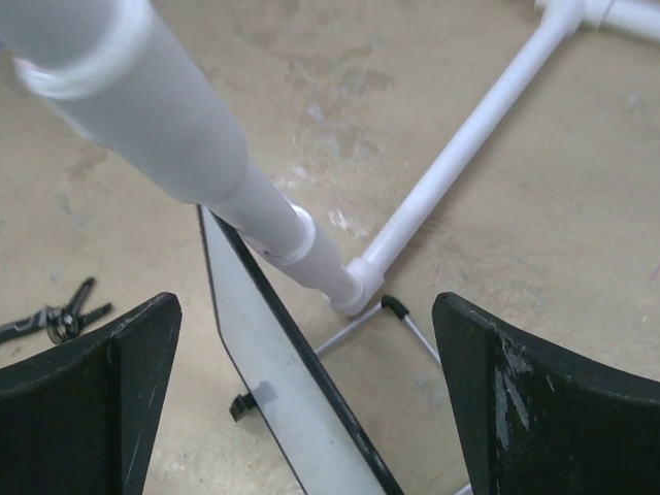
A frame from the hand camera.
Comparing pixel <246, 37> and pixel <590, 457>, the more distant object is pixel <246, 37>.
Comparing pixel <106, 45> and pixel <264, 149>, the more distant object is pixel <264, 149>.
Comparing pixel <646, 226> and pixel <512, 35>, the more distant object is pixel <512, 35>.
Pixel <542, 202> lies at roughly 399 millimeters from the camera.
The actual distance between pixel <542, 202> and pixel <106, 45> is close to 385 millimeters.
